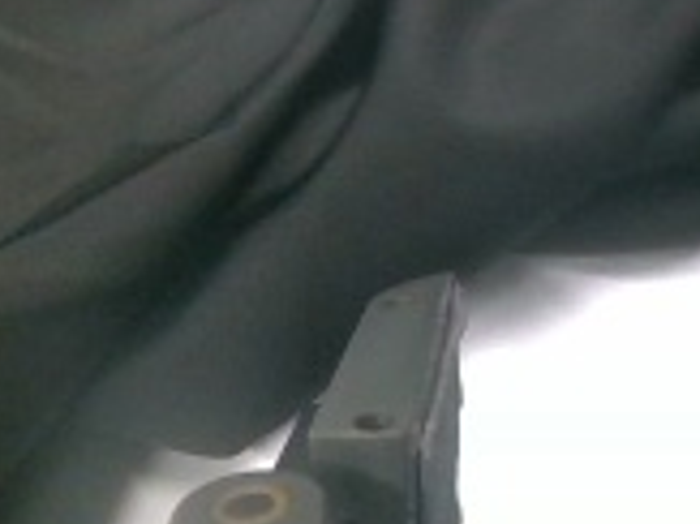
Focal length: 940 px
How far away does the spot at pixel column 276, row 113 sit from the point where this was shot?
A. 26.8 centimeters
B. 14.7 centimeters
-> B.
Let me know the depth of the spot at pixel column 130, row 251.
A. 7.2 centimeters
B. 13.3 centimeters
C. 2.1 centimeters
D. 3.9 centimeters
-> B.
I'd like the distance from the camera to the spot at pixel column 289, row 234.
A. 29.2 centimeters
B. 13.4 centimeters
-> B.
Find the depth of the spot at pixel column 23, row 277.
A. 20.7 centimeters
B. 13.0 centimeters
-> B.
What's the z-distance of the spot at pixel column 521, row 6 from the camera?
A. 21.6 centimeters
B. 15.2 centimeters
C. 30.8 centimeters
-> B.
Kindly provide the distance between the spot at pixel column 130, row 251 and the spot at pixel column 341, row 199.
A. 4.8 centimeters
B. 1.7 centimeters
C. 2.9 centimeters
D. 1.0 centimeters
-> C.
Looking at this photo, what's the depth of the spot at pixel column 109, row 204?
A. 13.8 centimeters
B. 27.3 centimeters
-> A.
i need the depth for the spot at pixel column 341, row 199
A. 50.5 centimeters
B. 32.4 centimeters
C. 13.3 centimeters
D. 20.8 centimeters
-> C.
